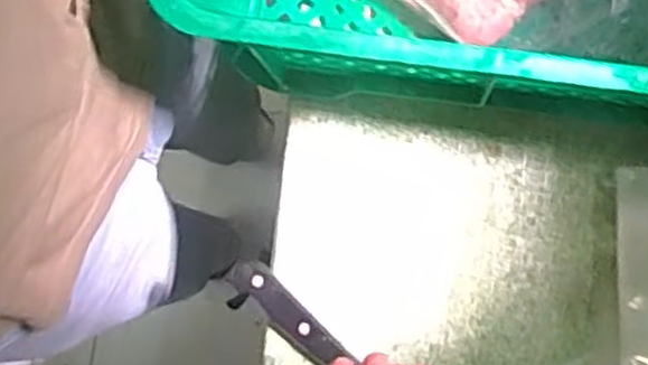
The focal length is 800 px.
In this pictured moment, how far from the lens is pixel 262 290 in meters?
0.564

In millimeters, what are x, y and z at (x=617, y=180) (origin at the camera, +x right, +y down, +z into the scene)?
(207, -1, 544)

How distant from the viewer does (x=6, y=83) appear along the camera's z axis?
0.381 m

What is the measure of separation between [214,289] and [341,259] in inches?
33.20

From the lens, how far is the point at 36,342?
0.628 metres

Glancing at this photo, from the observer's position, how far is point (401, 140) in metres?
0.579

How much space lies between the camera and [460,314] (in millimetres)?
561

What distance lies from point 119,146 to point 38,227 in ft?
0.293

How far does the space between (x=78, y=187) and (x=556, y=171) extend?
1.079 feet

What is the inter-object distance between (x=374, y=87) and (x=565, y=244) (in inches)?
6.93

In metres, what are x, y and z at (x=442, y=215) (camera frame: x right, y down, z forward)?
(0.086, 0.023, 0.570)

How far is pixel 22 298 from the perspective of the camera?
544 millimetres

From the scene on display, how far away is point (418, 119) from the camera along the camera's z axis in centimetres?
57.6

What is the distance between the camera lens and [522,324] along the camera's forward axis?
0.555m

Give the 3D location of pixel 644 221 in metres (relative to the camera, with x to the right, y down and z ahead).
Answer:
(0.223, 0.027, 0.536)

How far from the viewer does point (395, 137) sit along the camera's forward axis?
1.900 ft
